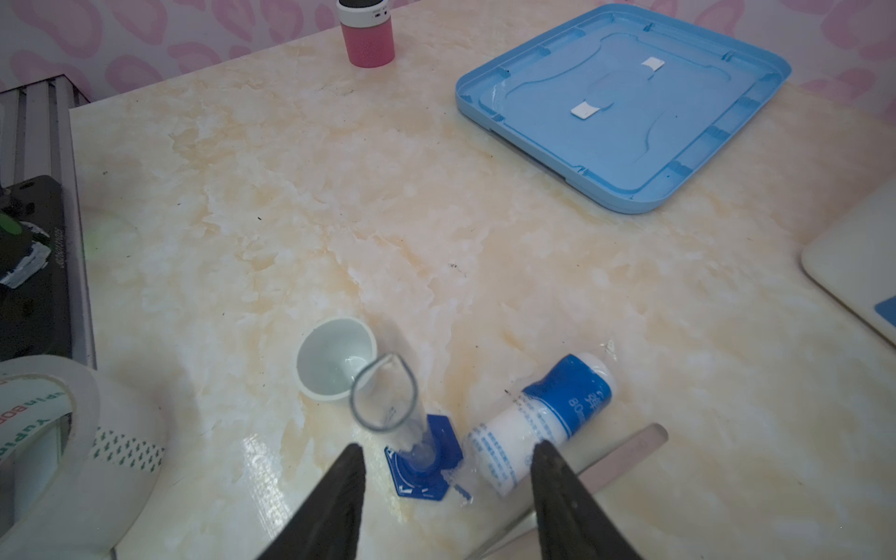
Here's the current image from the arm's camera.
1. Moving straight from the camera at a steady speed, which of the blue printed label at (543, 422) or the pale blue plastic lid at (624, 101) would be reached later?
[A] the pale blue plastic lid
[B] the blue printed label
[A]
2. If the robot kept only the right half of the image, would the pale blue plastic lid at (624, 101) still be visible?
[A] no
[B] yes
[B]
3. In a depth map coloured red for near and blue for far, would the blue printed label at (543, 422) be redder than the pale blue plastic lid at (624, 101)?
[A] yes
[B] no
[A]
